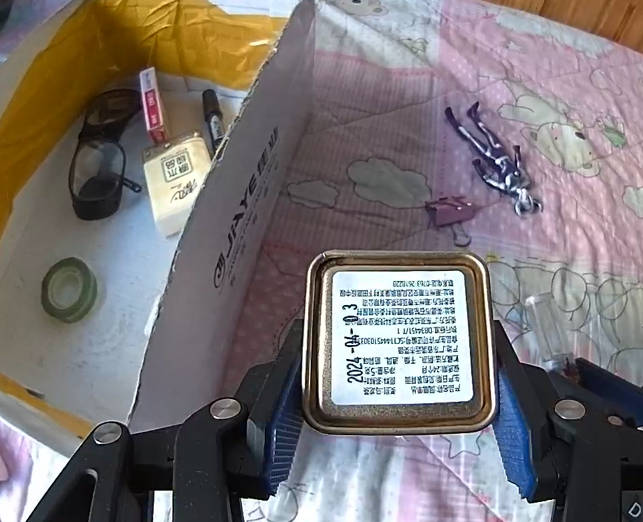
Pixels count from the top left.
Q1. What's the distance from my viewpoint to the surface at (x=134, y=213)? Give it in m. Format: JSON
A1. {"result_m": 0.299}

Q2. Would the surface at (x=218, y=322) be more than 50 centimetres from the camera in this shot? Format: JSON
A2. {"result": false}

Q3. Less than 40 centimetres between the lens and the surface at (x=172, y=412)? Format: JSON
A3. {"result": true}

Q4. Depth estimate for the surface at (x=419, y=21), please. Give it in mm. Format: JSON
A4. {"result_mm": 417}

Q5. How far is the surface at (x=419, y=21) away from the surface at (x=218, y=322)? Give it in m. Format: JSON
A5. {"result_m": 0.408}

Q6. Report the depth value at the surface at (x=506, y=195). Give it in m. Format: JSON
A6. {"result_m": 0.309}

